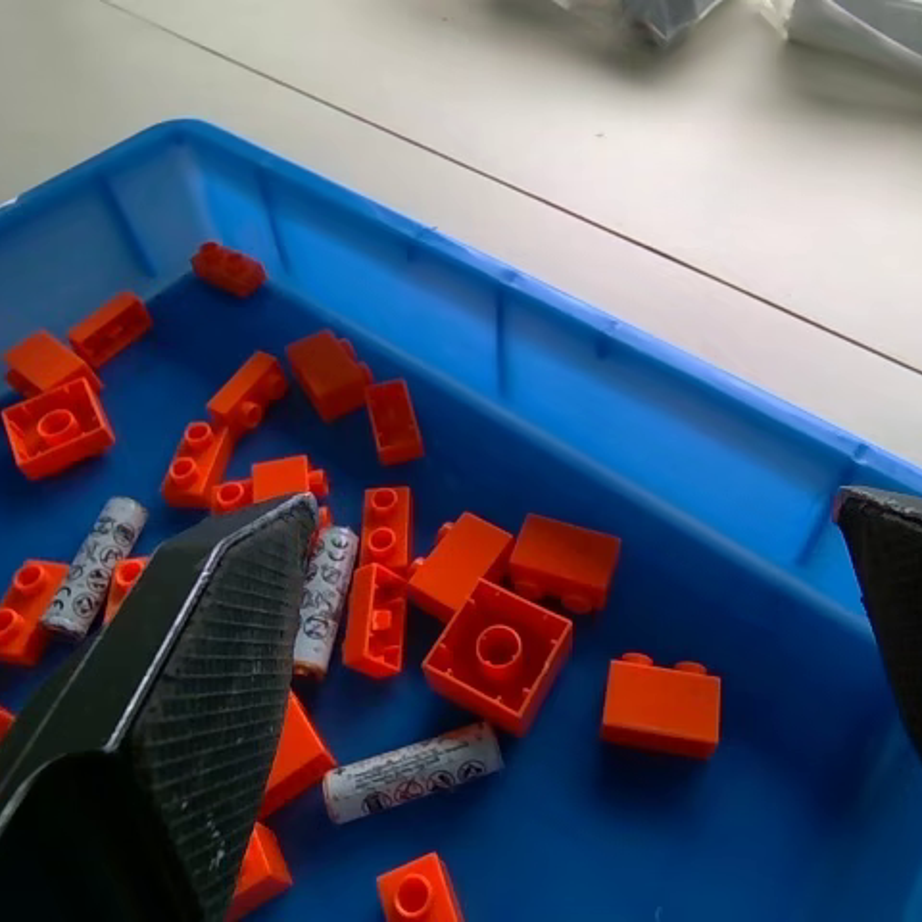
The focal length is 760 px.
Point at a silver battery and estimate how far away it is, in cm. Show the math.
Position in the image: (435, 767)
Edge pixels: (326, 801), (498, 746)
Apparent span = √((498 − 326)² + (801 − 746)²) = 181 px
Physical span ≈ 4.5 cm
Depth = focal length × physical span ÷ apparent span = 760 × 4.5 ÷ 181 = 18.9 cm
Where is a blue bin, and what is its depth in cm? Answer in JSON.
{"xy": [561, 413], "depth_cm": 25.7}
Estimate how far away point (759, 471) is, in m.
0.22
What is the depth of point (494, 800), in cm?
19.4
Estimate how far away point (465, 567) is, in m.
0.22
